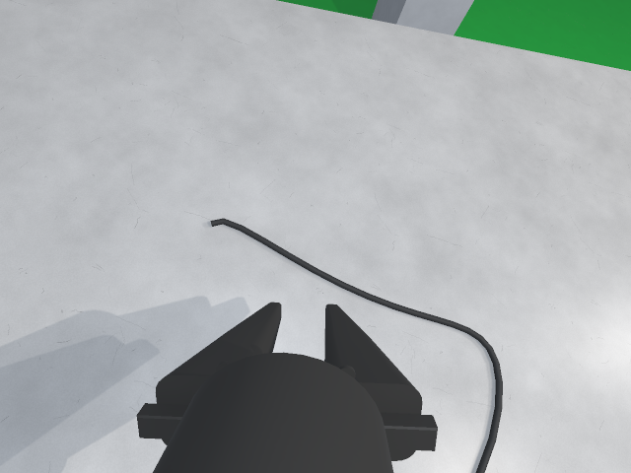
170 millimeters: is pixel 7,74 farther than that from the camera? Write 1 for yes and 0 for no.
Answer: 1
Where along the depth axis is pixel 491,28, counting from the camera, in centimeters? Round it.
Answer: Roughly 162 centimeters.
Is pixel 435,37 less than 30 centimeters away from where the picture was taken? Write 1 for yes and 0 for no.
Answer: 0
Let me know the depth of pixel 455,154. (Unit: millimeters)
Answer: It's about 332 millimeters away.
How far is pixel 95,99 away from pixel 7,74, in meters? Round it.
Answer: About 0.07 meters.
